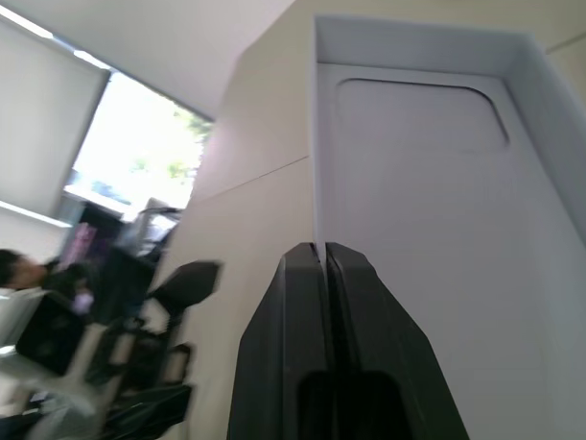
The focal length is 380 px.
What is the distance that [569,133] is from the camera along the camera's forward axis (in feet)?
0.421

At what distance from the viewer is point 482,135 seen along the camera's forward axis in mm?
144

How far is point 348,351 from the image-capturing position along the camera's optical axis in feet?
0.203

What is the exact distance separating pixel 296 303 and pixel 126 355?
19.6 centimetres

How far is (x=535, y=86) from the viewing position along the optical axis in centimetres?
14.9

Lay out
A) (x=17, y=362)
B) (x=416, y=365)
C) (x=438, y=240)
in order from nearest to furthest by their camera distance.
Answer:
(x=416, y=365) < (x=438, y=240) < (x=17, y=362)

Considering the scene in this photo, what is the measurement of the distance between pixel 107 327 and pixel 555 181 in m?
0.242

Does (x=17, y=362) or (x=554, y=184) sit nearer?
(x=554, y=184)

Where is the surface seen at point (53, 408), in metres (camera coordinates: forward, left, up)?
(0.229, 0.149, -0.118)

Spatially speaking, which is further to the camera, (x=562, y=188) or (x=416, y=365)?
(x=562, y=188)

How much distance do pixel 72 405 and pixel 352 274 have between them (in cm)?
21.6

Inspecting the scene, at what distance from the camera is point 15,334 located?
0.644 ft

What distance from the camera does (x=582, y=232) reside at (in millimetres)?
123

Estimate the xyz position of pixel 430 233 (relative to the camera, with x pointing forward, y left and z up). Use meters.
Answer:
(0.119, -0.043, -0.004)

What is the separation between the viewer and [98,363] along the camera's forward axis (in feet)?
0.705

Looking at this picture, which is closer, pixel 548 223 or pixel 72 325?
pixel 548 223

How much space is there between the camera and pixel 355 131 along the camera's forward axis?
143mm

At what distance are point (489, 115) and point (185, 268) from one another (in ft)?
0.608

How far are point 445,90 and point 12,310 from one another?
9.67 inches

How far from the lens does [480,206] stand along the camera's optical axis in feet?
0.407

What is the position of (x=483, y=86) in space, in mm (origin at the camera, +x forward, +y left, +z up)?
(161, -81, 56)

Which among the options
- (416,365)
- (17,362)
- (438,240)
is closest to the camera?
(416,365)

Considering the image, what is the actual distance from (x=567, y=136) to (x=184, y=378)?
23.6 centimetres
